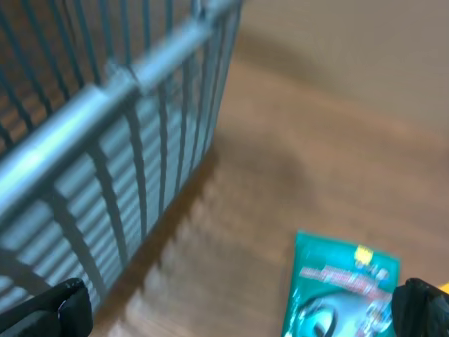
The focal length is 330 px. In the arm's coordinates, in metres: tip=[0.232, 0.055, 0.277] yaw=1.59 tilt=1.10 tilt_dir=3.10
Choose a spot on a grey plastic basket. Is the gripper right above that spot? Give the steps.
Grey plastic basket: at (44, 216)
Going straight down, the gripper lands: below the image
Error right in the image ≈ -0.101 m
Error up in the image ≈ 0.058 m
Image right, in the arm's axes = (cos(yaw), sin(yaw)) = (cos(1.59), sin(1.59)) = (-0.019, 1.000)
Image up, in the arm's axes = (-sin(yaw), cos(yaw)) = (-1.000, -0.019)
Move = error right × image right + error up × image up = -0.101 × (-0.019, 1.000) + 0.058 × (-1.000, -0.019) = (-0.056, -0.102) m
Target = tip + move = (0.232, 0.055) + (-0.056, -0.102) = (0.176, -0.047) m
Length of the move = √((-0.056)² + (-0.102)²) = 0.116 m
Lined up (within 0.02 m)? 0.116 ≥ 0.02, so no
